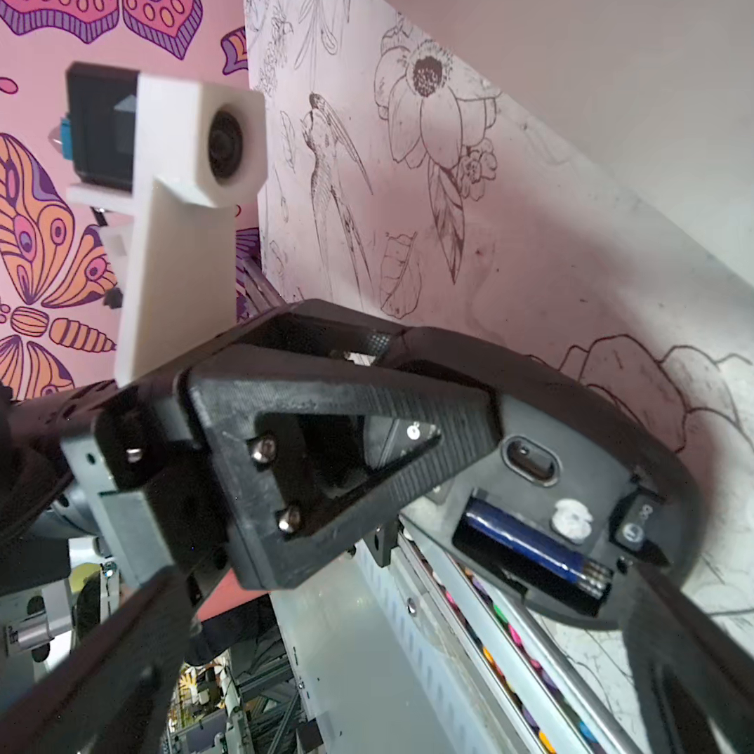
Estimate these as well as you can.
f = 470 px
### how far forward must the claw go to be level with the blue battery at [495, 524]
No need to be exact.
3 centimeters

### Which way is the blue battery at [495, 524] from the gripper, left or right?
right

